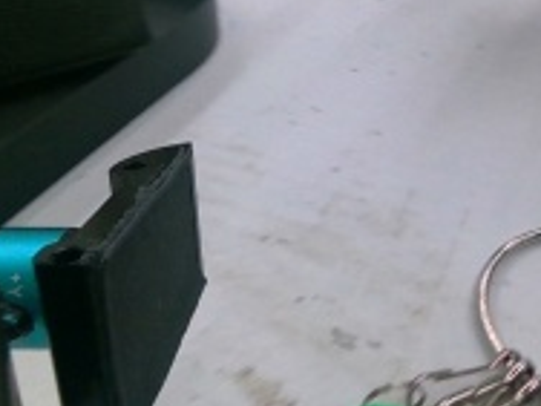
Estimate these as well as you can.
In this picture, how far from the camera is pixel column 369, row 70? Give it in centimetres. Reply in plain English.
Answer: Looking through the camera, pixel column 369, row 70 is about 31.7 cm away.
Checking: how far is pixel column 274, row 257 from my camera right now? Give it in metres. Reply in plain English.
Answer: In camera coordinates, pixel column 274, row 257 has a depth of 0.223 m.
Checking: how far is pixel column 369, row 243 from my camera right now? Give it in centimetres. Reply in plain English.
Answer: Relative to the camera, pixel column 369, row 243 sits at a depth of 22.5 cm.
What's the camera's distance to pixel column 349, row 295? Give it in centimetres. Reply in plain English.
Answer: Pixel column 349, row 295 appears at a camera distance of 20.8 cm.
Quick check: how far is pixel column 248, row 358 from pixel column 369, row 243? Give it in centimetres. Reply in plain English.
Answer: The estimated distance from pixel column 369, row 243 to pixel column 248, row 358 is 6.2 cm.
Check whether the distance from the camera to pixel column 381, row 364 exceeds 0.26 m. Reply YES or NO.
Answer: NO
